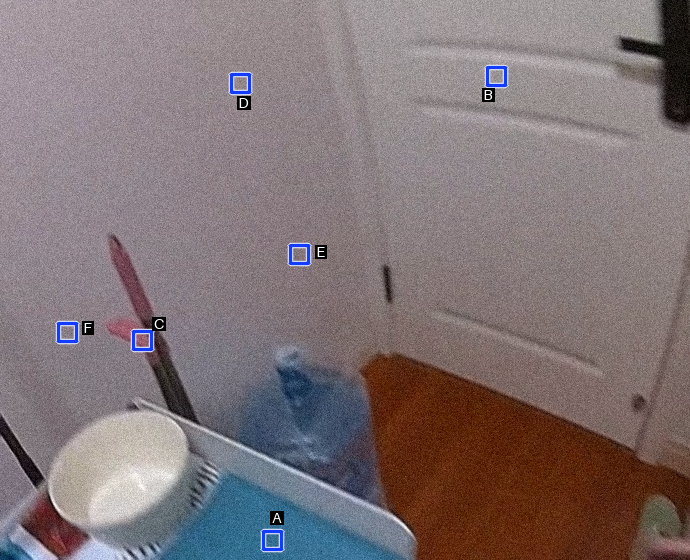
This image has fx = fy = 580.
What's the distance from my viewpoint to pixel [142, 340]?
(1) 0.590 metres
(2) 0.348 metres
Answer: 1
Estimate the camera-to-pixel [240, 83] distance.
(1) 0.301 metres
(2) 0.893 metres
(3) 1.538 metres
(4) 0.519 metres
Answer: 2
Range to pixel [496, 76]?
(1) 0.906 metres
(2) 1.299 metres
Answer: 1
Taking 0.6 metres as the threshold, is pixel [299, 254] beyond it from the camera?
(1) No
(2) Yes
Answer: 2
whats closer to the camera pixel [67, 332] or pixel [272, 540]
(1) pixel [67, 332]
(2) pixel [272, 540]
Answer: 2
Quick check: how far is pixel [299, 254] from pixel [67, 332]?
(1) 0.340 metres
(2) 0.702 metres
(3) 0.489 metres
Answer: 3
